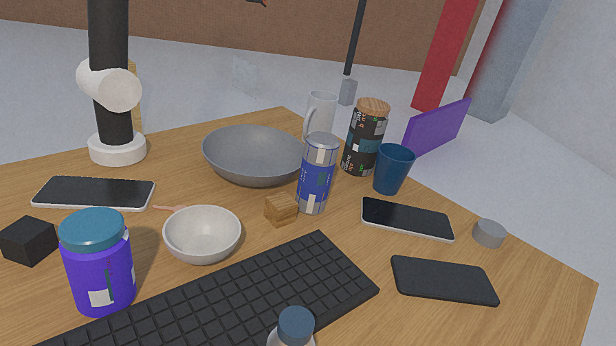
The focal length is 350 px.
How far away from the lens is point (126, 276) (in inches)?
14.55

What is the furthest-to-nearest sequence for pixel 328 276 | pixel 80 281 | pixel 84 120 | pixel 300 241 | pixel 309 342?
pixel 84 120
pixel 300 241
pixel 328 276
pixel 80 281
pixel 309 342

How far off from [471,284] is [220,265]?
1.160ft

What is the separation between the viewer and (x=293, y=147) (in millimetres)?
696

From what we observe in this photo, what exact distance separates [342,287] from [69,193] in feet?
1.39

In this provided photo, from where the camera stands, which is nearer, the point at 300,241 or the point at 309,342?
the point at 309,342

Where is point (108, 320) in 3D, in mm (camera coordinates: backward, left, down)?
(-363, 207, 154)

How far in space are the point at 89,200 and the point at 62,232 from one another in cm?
21.4

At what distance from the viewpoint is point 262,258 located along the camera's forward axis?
466 mm

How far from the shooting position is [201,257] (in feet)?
1.39

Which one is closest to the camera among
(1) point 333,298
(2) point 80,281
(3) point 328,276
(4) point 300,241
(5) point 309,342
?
(5) point 309,342

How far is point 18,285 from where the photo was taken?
1.296 feet

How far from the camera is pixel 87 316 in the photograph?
1.240 feet

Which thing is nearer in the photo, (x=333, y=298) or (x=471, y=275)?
(x=333, y=298)

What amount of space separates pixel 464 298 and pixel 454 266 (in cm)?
6.0

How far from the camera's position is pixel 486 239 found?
583 mm

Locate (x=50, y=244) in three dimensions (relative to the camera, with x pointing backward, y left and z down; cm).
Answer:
(-43.3, 31.8, 8.8)

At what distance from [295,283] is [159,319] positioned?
0.16 metres

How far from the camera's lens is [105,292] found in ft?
1.17

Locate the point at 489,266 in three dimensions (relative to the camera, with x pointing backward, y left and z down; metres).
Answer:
(-0.551, -0.285, 0.146)

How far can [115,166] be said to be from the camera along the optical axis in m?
0.60

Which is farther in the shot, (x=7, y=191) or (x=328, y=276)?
(x=7, y=191)

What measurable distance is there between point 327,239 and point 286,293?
0.12 meters
